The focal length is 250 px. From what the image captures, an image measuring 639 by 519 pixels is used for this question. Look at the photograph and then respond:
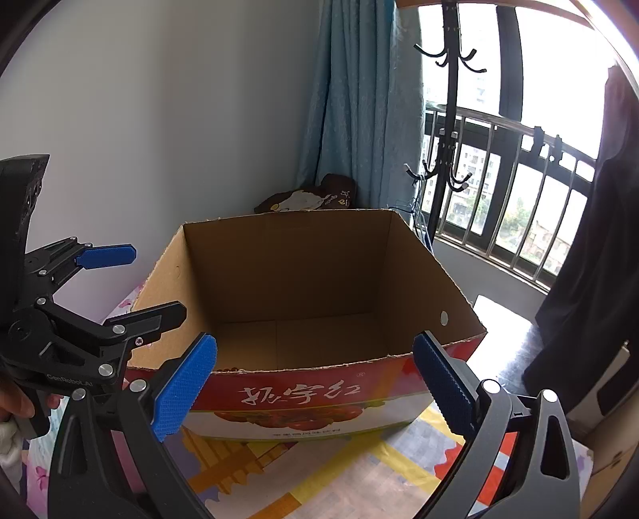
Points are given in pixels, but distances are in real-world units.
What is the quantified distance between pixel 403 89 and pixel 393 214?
697 mm

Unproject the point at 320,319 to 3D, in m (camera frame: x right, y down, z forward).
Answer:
(0.012, 0.094, 0.445)

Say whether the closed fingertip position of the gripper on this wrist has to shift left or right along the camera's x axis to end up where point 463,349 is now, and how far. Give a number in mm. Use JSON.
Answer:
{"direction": "right", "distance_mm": 115}

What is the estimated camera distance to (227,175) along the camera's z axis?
96.2 cm

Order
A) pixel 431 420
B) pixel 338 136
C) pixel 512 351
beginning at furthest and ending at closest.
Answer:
pixel 338 136
pixel 512 351
pixel 431 420

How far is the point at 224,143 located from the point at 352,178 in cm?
57.2

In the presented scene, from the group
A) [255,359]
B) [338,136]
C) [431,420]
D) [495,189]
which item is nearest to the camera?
[431,420]

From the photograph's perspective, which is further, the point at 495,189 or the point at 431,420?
the point at 495,189

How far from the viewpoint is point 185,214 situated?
0.90 meters

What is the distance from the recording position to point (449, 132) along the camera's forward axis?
1.663 feet

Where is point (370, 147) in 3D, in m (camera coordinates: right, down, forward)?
(0.226, -0.481, 0.877)

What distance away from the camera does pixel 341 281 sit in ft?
1.32

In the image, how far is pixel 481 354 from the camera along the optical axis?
60.0cm

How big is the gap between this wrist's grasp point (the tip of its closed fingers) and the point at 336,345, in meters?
0.29

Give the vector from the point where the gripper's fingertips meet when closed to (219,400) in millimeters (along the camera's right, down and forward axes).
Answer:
(-76, 68, 36)

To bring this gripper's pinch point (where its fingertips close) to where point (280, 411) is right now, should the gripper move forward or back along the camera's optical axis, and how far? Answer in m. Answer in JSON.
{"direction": "forward", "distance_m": 0.057}

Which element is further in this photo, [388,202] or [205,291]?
[388,202]

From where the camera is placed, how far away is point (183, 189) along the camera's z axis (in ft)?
2.76

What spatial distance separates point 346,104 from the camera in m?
0.88

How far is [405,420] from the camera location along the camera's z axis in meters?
0.27

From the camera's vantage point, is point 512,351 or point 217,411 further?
point 512,351

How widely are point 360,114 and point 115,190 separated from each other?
0.96 meters

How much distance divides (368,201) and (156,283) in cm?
91.9

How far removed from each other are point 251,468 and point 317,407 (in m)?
0.17

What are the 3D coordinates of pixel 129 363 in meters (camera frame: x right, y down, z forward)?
(-0.164, 0.085, 0.160)

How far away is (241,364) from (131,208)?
744 millimetres

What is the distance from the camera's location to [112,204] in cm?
63.0
